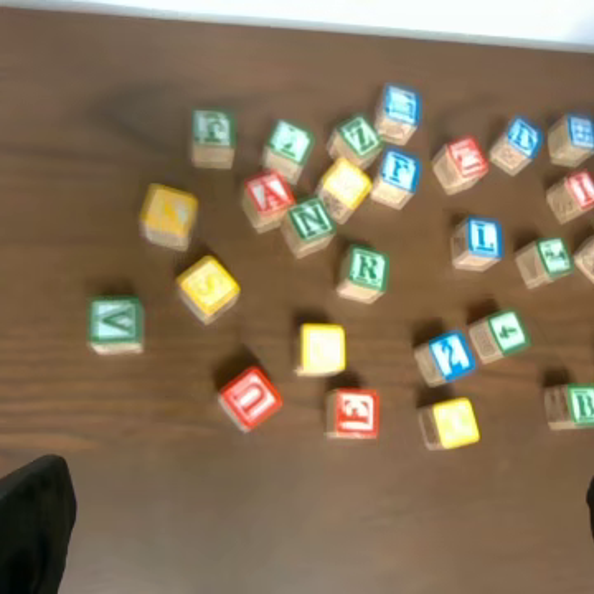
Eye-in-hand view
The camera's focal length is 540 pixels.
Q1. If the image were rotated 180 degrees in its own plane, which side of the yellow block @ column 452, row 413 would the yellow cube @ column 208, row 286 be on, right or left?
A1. right

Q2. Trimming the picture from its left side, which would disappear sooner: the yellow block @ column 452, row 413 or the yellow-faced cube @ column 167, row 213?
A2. the yellow-faced cube

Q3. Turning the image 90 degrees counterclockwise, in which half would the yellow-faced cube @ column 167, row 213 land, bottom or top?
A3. bottom

